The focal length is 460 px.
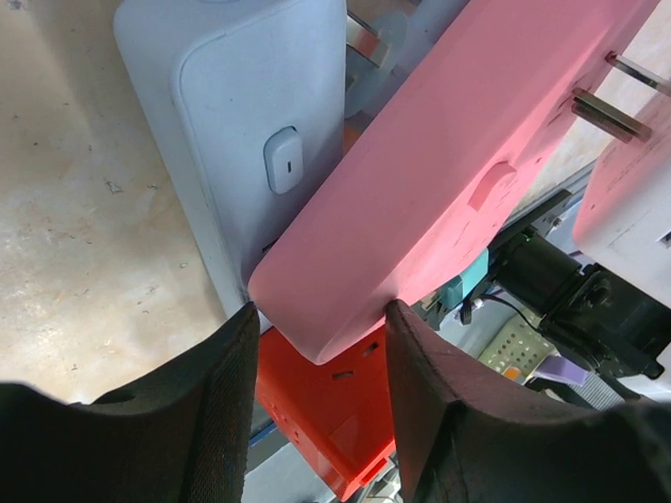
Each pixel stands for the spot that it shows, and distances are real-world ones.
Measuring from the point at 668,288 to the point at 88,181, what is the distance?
5.91 inches

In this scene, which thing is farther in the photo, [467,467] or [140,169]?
[140,169]

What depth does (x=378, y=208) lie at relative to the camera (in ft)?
0.388

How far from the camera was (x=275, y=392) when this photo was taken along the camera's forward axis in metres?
0.164

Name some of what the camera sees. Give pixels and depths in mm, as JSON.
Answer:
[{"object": "pink power strip", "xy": [440, 176], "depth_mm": 113}, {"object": "grey-blue power strip", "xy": [238, 123], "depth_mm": 96}]

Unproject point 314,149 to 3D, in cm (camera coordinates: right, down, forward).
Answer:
(-0.6, -2.7, 11.9)

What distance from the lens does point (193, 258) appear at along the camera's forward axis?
0.543 feet

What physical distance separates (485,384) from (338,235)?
5.5cm

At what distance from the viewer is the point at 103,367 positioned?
0.170 metres

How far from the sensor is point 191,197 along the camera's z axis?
0.393ft

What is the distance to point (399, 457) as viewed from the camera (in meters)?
0.119

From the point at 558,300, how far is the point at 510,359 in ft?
1.447

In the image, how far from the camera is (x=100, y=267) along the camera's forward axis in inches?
5.46

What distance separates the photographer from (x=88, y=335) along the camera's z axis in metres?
0.154

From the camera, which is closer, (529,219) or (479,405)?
(479,405)

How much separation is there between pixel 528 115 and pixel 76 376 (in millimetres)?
168

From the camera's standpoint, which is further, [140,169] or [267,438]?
[267,438]

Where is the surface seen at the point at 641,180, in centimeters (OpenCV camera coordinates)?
(6.9, -1.6, 10.5)
